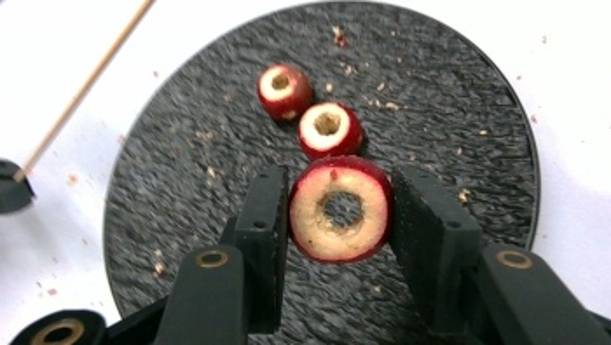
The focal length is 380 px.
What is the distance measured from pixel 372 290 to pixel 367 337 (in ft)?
0.06

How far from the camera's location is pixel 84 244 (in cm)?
22.8

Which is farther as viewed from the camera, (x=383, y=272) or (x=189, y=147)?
(x=189, y=147)

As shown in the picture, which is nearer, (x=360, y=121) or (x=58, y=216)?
(x=360, y=121)

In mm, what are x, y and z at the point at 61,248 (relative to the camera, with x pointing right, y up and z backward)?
(-149, -46, -232)

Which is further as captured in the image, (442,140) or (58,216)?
(58,216)

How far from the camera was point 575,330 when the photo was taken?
0.05m

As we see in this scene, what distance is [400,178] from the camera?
9.5 centimetres

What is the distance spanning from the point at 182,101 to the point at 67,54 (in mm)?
164

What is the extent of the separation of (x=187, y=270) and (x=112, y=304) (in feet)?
0.57

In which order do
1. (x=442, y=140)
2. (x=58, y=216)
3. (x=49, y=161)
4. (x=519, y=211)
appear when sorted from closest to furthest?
(x=519, y=211)
(x=442, y=140)
(x=58, y=216)
(x=49, y=161)

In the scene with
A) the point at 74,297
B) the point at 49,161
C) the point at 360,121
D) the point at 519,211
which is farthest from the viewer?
the point at 49,161

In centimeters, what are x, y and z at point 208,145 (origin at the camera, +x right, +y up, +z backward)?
(-5.5, 1.6, -21.6)

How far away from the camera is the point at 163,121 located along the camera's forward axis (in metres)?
0.22

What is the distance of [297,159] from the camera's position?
0.650ft

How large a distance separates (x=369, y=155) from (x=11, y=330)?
0.739 ft

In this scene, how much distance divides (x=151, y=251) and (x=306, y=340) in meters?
0.09

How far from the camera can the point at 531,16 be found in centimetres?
20.1

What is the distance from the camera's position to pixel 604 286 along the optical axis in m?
0.15

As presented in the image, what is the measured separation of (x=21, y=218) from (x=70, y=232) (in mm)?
47

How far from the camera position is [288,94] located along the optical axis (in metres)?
0.19

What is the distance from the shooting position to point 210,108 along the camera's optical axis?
0.22 m

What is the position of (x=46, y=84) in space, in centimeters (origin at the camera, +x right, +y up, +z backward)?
(-21.1, 7.2, -30.6)
